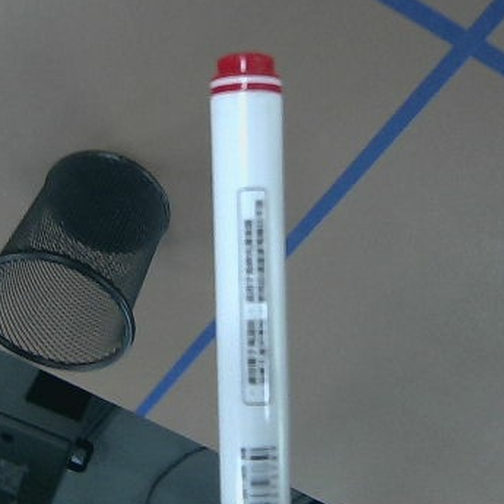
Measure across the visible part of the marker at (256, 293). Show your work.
Actual span ≈ 1.3 cm
Opposite edges: (216, 294), (283, 293)
Span in the image = √((283 - 216)² + (294 - 293)²) = 67 px
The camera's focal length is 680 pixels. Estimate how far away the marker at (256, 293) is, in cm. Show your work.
Depth = focal length · actual span / span in the image = 680 · 1.3 / 67 = 13.2 cm
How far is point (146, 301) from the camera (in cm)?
48.3
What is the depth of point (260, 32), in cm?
34.4
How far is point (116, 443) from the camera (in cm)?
194.2
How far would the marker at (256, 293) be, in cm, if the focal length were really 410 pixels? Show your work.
Depth = focal length · actual span / span in the image = 410 · 1.3 / 67 = 8.0 cm
